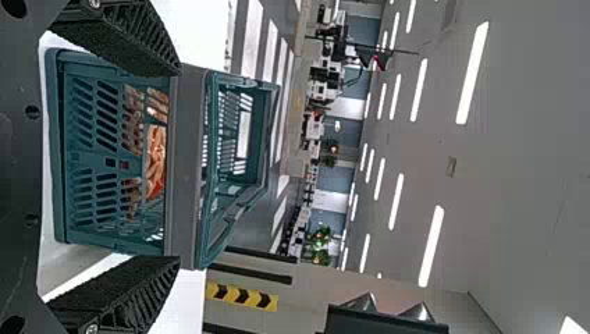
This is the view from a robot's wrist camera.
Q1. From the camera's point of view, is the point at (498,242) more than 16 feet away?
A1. No.

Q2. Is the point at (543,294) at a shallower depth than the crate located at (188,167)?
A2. No.

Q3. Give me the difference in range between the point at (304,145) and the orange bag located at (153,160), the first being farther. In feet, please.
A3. The point at (304,145) is farther by 30.4 feet.

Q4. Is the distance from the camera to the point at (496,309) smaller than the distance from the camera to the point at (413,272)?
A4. Yes.

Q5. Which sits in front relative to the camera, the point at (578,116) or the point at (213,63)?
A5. The point at (213,63) is the nearer one.

